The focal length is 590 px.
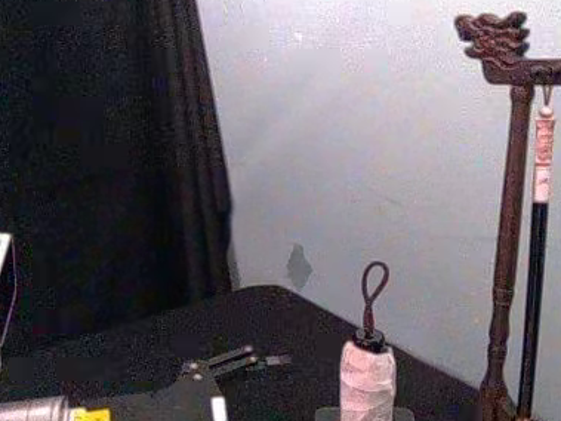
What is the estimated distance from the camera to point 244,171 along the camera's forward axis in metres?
0.94

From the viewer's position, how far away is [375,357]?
133 millimetres

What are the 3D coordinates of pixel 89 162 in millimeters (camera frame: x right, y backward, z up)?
(-284, -910, 71)

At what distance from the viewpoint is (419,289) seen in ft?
2.14

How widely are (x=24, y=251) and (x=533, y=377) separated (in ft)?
2.46

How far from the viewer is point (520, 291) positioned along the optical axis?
529 mm

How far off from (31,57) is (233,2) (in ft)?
0.94

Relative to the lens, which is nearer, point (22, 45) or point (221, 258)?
point (22, 45)

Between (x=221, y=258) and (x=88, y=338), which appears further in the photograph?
(x=221, y=258)

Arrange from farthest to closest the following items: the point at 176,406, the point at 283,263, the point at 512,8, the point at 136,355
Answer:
1. the point at 283,263
2. the point at 136,355
3. the point at 512,8
4. the point at 176,406

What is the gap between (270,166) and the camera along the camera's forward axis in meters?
0.87

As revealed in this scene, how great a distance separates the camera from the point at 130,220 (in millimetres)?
957

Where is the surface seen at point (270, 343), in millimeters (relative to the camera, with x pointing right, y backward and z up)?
(-12, -741, -169)

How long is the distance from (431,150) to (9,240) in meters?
0.42

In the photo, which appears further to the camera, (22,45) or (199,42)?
(199,42)

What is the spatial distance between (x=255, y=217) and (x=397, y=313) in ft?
1.09

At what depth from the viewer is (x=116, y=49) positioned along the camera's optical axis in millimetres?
913

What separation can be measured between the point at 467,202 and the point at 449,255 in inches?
2.60

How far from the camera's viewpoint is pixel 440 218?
1.976ft

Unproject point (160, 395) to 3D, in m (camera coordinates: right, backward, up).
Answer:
(-0.078, -0.386, -0.122)

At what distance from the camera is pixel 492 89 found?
1.684ft

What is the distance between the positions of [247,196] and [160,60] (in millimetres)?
250

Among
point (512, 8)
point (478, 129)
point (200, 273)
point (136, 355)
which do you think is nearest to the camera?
point (512, 8)
